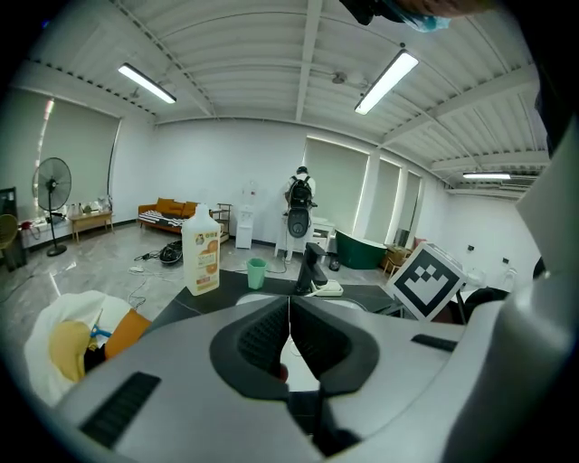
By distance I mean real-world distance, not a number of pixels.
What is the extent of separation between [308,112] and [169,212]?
3861 millimetres

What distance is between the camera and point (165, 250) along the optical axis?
1.703m

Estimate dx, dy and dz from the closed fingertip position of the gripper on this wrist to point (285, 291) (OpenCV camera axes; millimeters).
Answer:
(-22, 179, 374)

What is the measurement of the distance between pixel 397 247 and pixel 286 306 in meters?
3.842

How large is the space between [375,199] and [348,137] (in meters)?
1.680

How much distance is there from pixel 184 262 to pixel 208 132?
142.33 inches

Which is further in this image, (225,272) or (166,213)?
(166,213)

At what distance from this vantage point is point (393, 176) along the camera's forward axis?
306.4 cm

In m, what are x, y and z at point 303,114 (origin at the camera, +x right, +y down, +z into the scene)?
(0.310, -2.480, 2.432)

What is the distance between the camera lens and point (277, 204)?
2.991m

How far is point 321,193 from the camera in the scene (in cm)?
309.4

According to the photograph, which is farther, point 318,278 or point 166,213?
point 166,213

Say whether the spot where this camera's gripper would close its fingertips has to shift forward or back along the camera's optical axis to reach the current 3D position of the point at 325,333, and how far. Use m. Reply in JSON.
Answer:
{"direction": "back", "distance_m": 0.044}

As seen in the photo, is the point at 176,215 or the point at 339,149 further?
the point at 339,149

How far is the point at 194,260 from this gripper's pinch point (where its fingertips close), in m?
0.352

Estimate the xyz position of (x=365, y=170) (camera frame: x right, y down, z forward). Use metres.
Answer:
(1.932, -1.487, 3.033)

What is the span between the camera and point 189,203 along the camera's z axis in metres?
2.754

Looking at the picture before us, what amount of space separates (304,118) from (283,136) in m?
0.603

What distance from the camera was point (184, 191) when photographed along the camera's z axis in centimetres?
277.9

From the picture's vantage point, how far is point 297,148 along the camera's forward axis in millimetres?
2783

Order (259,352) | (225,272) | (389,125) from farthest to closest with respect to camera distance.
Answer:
(389,125)
(225,272)
(259,352)

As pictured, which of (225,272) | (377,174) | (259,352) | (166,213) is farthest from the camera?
(377,174)

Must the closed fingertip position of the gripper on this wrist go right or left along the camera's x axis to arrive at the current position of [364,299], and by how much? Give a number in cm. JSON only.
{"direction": "right", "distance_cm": 30.6}

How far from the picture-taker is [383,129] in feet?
7.445

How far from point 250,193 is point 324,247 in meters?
1.813

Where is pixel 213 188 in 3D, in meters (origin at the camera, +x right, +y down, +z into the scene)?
(-1.734, -0.936, 2.831)

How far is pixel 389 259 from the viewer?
2.387 metres
